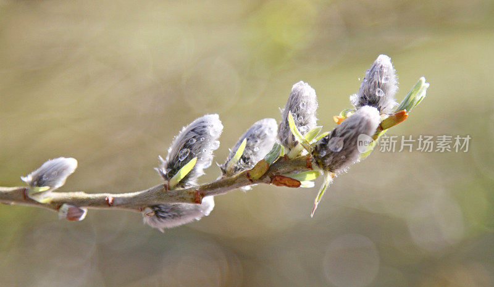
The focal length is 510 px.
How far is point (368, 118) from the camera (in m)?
0.117
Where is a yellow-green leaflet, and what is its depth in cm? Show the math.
Pixel: (322, 191)
Opposite edges: (310, 216), (330, 172)
Span in the image = sqrt((330 - 310)^2 + (216 - 172)^2) = 48 px
True span ≈ 1.2 cm
Distance = focal length * true span / span in the image = 510 * 1.2 / 48 = 12.8 cm
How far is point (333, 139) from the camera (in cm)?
12.0
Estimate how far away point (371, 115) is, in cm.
11.8
